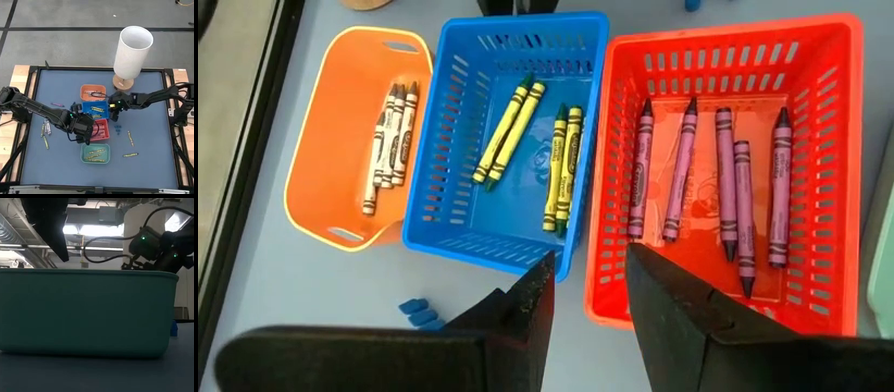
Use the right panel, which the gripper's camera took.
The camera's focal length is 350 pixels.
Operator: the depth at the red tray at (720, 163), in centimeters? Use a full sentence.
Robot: From the viewpoint of this photo, the red tray at (720, 163) is 20.9 cm away.
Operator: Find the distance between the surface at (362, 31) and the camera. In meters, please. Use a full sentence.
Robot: The surface at (362, 31) sits 0.258 m from the camera.
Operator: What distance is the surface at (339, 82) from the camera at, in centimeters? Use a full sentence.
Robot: Relative to the camera, the surface at (339, 82) sits at a depth of 27.7 cm.
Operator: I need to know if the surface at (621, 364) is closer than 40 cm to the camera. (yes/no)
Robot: yes
